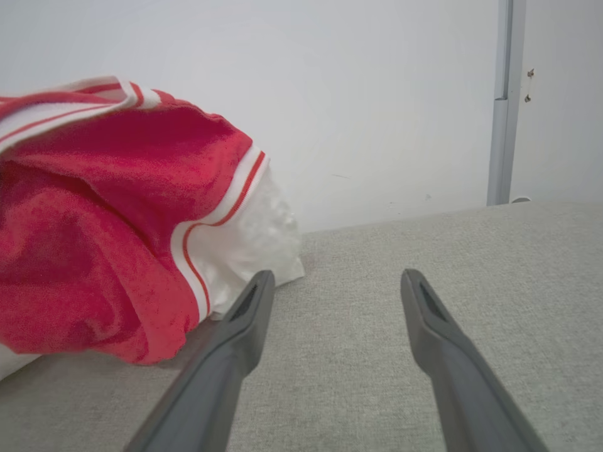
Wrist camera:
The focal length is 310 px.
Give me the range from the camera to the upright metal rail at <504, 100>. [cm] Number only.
50.2
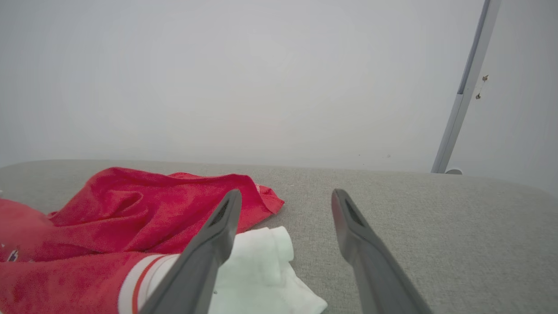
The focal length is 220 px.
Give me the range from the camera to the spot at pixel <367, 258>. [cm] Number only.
7.1
